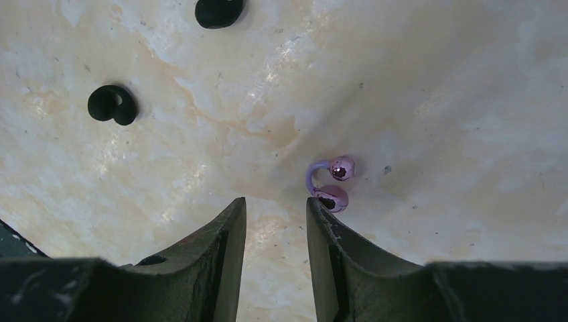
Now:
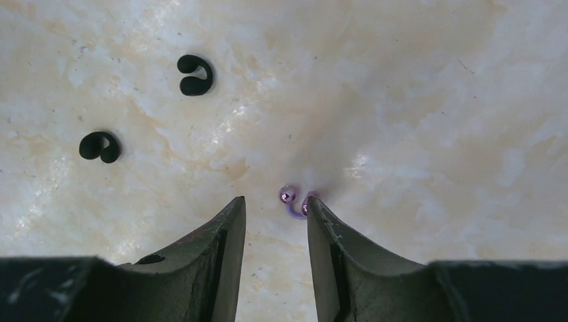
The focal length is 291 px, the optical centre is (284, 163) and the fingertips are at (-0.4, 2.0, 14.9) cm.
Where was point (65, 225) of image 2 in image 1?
[98, 191]
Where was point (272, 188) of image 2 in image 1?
[328, 158]
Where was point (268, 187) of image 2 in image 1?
[324, 158]
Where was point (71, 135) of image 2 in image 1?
[82, 90]
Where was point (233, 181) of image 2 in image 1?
[278, 149]
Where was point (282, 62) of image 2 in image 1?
out of view
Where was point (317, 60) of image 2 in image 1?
out of view
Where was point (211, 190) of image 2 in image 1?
[251, 160]
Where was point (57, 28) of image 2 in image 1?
out of view
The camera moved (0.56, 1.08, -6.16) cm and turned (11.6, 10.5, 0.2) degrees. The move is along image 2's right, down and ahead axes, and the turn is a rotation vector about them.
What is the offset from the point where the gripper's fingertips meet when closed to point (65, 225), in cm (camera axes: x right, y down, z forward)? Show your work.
Match in image 1: (98, 191)
Lens distortion: small
Corrected for the turn = (98, 191) rotated by (-11.6, -10.5, -0.2) degrees = (0, 263)
Disparity in x = 0 - 65 = -65 px
Pixels from centre = 0 - 284 = -284 px
Depth = (focal length * move right - pixels from centre * move ahead) / disparity = (291 * 0.56 - (-284) * (-6.16)) / (-65) = (162.96 - 1749.44) / (-65) = -1586.48 / (-65) = 24.4 cm
Right of the camera: about -18.6 cm
Down from the camera: about 5.3 cm
From the fingertips = (right, down, depth) - fingertips = (-18.6, 5.3, 24.4) - (-0.4, 2.0, 14.9) = (-18.2, 3.3, 9.5) cm
If I closed now, would that point be between the fingertips? no
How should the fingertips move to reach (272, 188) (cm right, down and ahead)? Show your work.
Match in image 1: (328, 158)
Lens distortion: small
Corrected for the turn = (328, 158) rotated by (-11.6, -10.5, -0.2) degrees = (275, 217)
Disparity in y = 217 - 188 = 29 px
Pixels from centre = 217 - 163 = 54 px
Depth = (focal length * move down - pixels from centre * move ahead) / disparity = (291 * 1.08 - 54 * (-6.16)) / 29 = (314.28 - (-332.64)) / 29 = 646.92 / 29 = 22.3 cm
Right of the camera = (x - centre x) * depth / focal length = (272 - 284) * 22.3 / 291 = -0.9 cm
Down from the camera = (y - centre y) * depth / focal length = (188 - 163) * 22.3 / 291 = 1.9 cm
From the fingertips = (right, down, depth) - fingertips = (-0.9, 1.9, 22.3) - (-0.4, 2.0, 14.9) = (-0.5, -0.1, 7.4) cm
If I closed now, would that point be between the fingertips? no
